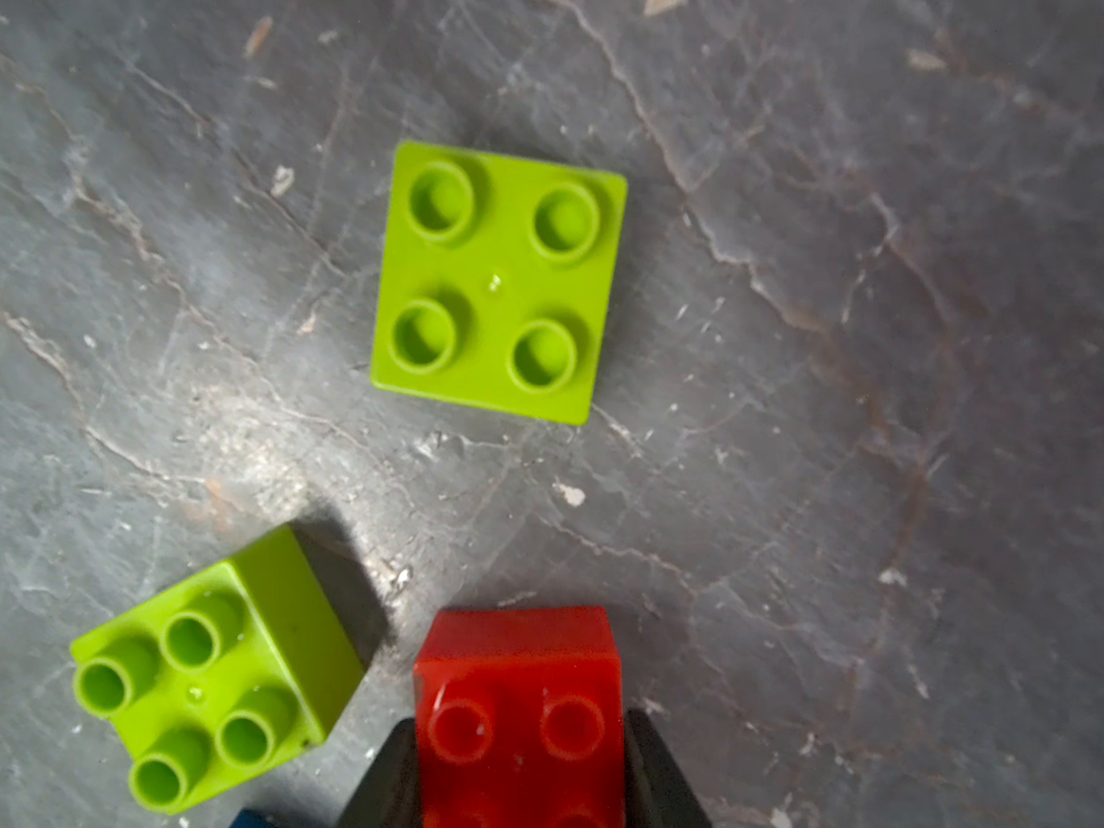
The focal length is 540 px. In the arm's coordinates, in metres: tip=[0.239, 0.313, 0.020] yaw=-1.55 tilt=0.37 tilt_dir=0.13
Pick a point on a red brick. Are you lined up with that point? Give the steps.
Red brick: pixel (518, 656)
Where the gripper would land: (521, 766)
Error right in the image ≈ -0.001 m
Error up in the image ≈ 0.024 m
Image right, in the arm's axes = (cos(yaw), sin(yaw)) = (cos(-1.55), sin(-1.55)) = (0.021, -1.000)
Image up, in the arm's axes = (-sin(yaw), cos(yaw)) = (1.000, 0.021)
Move = error right × image right + error up × image up = -0.001 × (0.021, -1.000) + 0.024 × (1.000, 0.021) = (0.024, 0.002) m
New position = tip + move = (0.239, 0.313) + (0.024, 0.002) = (0.263, 0.315) m
Distance to move = √(0.024² + 0.002²) = 0.024 m
Lined up (within 0.02 m)? 0.024 ≥ 0.02, so no
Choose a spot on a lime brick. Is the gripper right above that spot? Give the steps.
Lime brick: pixel (498, 279)
Where the gripper would land: (521, 766)
Error right in the image ≈ -0.003 m
Error up in the image ≈ 0.075 m
Image right, in the arm's axes = (cos(yaw), sin(yaw)) = (cos(-1.55), sin(-1.55)) = (0.021, -1.000)
Image up, in the arm's axes = (-sin(yaw), cos(yaw)) = (1.000, 0.021)
Move = error right × image right + error up × image up = -0.003 × (0.021, -1.000) + 0.075 × (1.000, 0.021) = (0.075, 0.005) m
New position = tip + move = (0.239, 0.313) + (0.075, 0.005) = (0.314, 0.318) m
Distance to move = √(0.075² + 0.005²) = 0.075 m
Lined up (within 0.02 m)? 0.075 ≥ 0.02, so no
